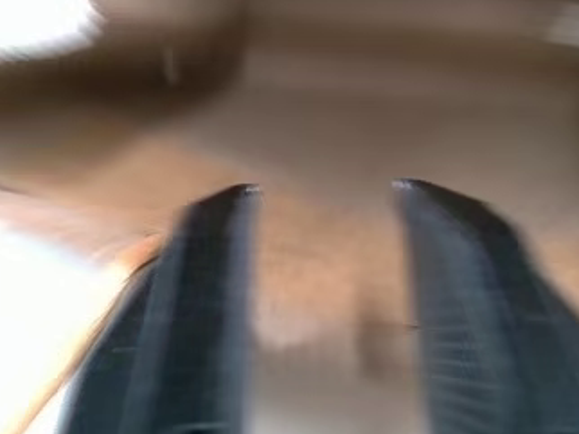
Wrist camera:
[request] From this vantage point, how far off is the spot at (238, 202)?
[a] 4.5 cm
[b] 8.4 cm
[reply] b
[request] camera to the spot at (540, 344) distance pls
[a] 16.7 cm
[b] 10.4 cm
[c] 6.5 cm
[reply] c
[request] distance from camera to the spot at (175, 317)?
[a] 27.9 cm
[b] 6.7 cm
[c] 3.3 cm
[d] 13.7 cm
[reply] b
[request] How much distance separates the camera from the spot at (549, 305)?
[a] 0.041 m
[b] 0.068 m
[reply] b
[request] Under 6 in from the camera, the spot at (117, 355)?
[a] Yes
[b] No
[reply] a
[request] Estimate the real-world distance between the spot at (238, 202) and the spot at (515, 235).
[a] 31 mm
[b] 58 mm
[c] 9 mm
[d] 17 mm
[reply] a
